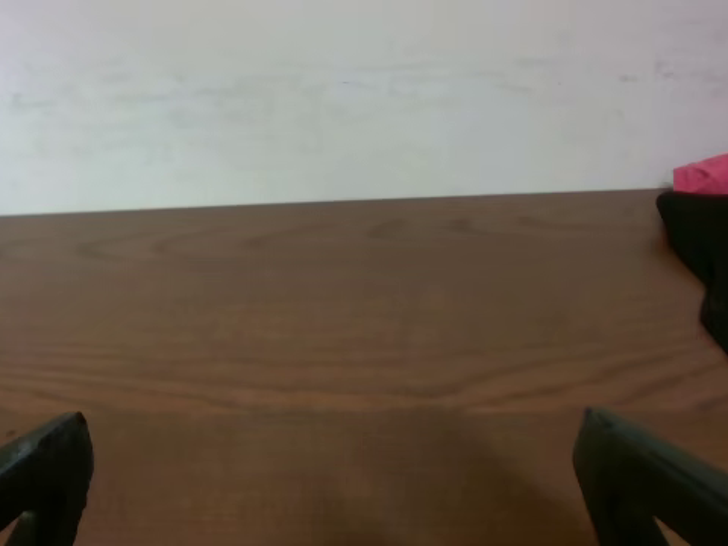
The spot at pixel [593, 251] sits 491 mm from the camera.
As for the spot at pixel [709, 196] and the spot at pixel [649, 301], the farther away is the spot at pixel [709, 196].
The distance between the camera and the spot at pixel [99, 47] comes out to 508 mm.
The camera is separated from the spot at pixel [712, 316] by 392 mm.
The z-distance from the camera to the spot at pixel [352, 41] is 510 mm.
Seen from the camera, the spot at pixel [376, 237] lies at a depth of 530 mm.
